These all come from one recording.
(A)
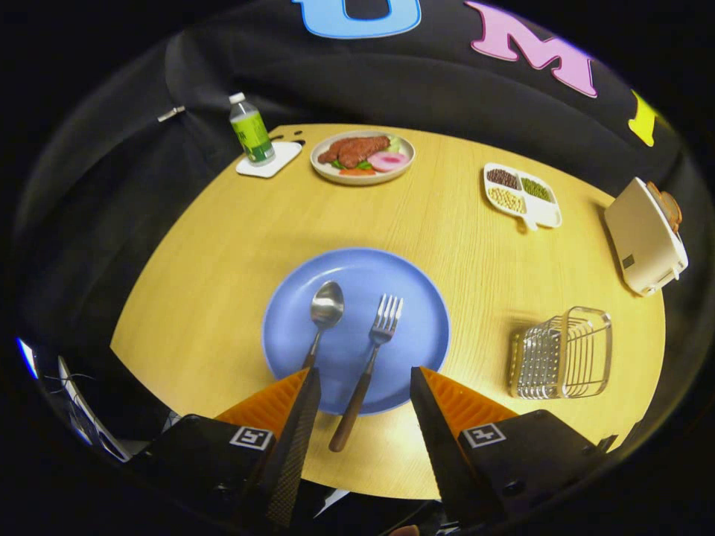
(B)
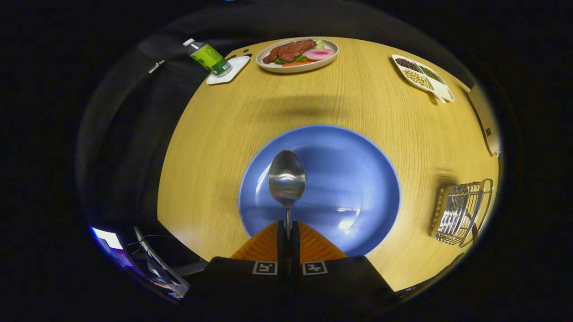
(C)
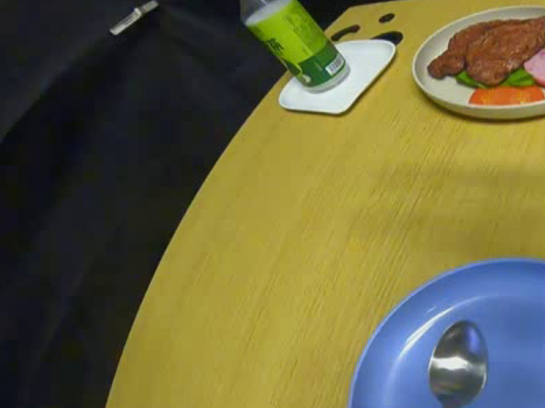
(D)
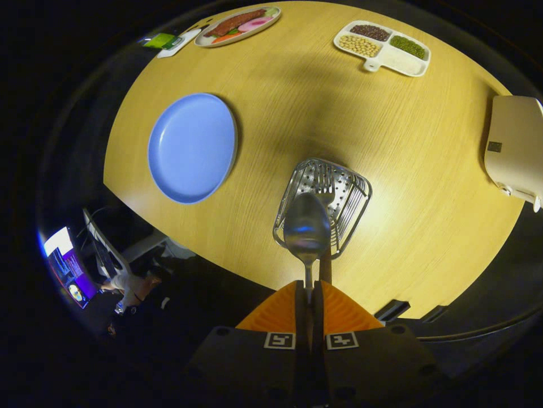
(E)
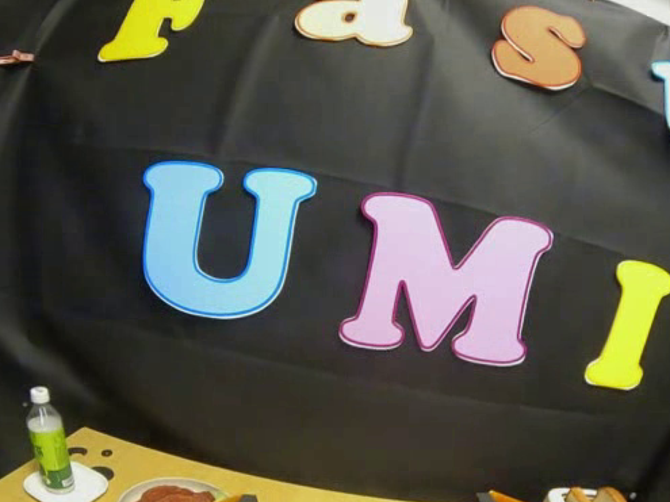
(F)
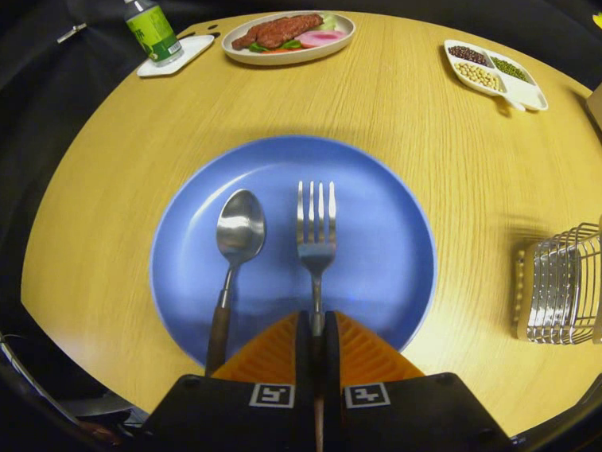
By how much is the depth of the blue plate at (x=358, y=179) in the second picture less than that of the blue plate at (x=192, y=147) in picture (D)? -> 130 mm
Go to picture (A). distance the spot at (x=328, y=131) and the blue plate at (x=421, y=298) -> 578 mm
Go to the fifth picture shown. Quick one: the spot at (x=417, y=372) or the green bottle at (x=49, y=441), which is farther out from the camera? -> the spot at (x=417, y=372)
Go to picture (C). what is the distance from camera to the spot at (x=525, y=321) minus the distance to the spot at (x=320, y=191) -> -209 mm
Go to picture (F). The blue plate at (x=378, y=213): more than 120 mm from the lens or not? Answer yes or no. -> yes
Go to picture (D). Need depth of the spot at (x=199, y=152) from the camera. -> 303 mm
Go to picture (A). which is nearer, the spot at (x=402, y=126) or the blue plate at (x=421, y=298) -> the blue plate at (x=421, y=298)
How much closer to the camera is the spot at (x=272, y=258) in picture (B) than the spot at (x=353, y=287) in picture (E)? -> 682 mm
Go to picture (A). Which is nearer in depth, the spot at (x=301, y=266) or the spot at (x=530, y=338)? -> the spot at (x=530, y=338)
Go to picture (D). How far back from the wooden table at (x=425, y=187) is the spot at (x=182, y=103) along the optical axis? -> 58 mm
